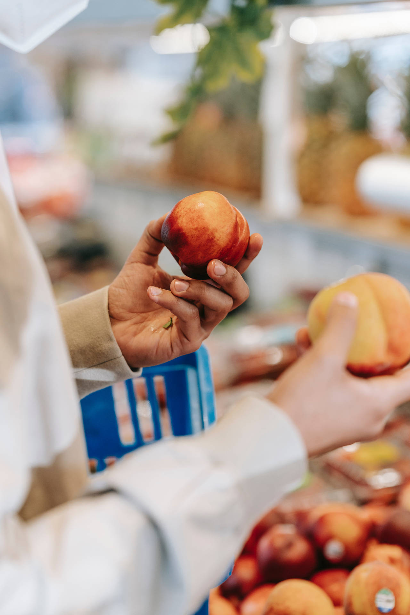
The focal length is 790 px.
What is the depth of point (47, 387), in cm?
51.0
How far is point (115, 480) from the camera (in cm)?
51.9
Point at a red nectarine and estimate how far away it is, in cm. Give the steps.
Position in the image: (205, 232)
Edges: (163, 241), (247, 223)
Size in pixels = √((247 − 163)² + (241 − 223)²) = 86 px
Physical size ≈ 7.0 cm
Depth = focal length × physical size ÷ size in pixels = 790 × 7.0 ÷ 86 = 64.3 cm
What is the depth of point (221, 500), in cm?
51.4
